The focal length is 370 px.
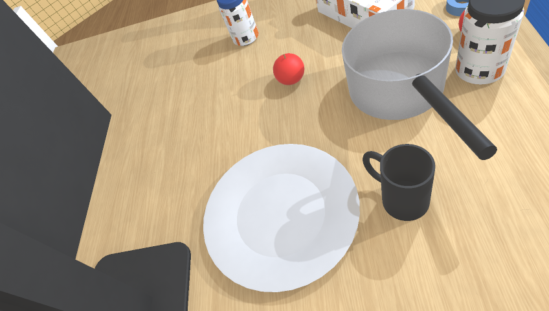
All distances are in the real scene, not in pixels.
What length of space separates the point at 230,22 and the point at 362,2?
0.277 meters

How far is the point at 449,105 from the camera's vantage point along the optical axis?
48.8 cm

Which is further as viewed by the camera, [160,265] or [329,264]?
[160,265]

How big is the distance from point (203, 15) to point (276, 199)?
0.603 m

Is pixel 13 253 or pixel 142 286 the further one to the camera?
pixel 142 286

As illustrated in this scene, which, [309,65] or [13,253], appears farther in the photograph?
[309,65]

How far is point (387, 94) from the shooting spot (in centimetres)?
58.2

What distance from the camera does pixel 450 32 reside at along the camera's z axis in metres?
0.580

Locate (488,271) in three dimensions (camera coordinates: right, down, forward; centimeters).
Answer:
(26.8, 14.6, 46.6)

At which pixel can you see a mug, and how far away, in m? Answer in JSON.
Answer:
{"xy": [404, 172], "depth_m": 0.541}

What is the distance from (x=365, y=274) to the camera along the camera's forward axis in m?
0.503

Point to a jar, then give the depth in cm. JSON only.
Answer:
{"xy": [487, 39], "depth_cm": 54.7}

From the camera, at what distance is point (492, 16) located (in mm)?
519

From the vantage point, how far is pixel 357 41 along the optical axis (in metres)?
0.669

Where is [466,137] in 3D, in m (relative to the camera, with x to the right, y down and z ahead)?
(0.232, -0.022, 0.450)

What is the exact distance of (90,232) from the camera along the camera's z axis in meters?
0.668

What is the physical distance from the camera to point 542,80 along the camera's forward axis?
1.968 ft

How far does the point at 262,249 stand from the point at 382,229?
17.9 centimetres

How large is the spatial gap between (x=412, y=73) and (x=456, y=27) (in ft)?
0.474

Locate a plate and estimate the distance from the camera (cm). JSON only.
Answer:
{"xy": [281, 218], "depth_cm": 58.0}

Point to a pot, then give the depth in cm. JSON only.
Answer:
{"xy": [404, 57], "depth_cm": 70.0}
